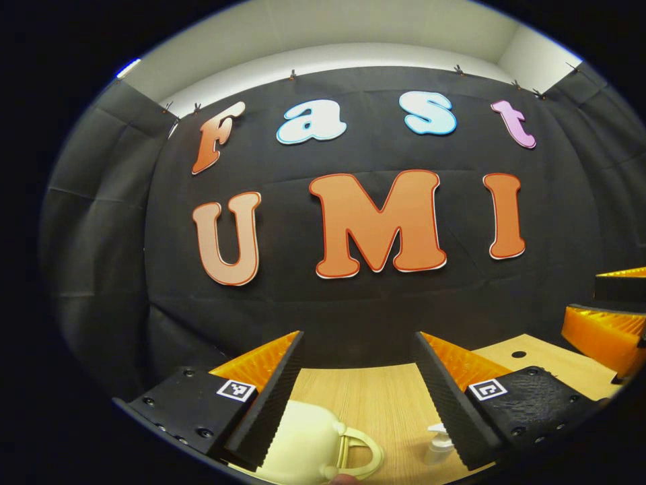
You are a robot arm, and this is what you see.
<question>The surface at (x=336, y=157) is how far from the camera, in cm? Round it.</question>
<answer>60 cm or so.</answer>
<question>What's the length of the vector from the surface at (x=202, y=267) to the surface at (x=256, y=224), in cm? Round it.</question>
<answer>It comes to 29 cm.</answer>
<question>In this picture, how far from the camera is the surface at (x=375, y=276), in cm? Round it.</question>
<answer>59 cm.</answer>
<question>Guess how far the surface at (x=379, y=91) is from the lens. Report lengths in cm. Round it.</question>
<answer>The depth is 58 cm.</answer>
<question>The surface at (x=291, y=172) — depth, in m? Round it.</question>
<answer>Roughly 0.63 m from the viewpoint.</answer>
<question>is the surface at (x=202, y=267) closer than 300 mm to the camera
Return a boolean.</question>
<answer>false</answer>
